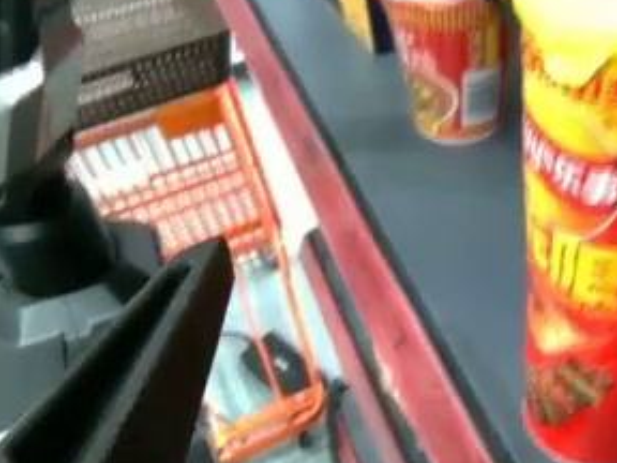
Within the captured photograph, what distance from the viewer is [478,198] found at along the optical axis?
17.95 inches

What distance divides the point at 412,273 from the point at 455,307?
0.132 feet

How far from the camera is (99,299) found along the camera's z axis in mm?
576

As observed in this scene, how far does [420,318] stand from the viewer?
1.298 ft

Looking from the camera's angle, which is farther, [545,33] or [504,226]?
[504,226]

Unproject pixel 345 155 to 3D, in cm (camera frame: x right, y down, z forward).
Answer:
(3.0, -5.6, 53.0)

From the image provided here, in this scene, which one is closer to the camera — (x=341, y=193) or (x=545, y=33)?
(x=545, y=33)

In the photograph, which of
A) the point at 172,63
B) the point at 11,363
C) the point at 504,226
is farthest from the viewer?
the point at 172,63

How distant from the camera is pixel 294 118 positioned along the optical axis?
608 millimetres

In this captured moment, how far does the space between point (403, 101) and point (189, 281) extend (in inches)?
18.98

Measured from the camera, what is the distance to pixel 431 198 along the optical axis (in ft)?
1.534

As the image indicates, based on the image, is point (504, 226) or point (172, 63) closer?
point (504, 226)

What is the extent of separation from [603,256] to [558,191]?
26 millimetres

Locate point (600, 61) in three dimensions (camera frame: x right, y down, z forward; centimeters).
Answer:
(7.3, -4.3, 16.7)

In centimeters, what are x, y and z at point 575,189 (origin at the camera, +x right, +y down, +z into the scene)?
(7.9, -1.3, 19.9)

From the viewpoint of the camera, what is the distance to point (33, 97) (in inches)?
17.58

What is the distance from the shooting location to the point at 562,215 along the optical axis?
0.209 meters

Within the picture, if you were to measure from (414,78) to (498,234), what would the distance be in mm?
132

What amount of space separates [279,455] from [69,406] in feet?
4.207

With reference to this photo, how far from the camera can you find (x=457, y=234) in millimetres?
435

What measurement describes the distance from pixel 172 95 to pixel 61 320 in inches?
14.55

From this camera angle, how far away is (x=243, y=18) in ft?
2.573

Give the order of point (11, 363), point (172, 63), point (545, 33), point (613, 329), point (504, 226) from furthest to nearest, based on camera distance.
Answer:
point (172, 63), point (11, 363), point (504, 226), point (613, 329), point (545, 33)
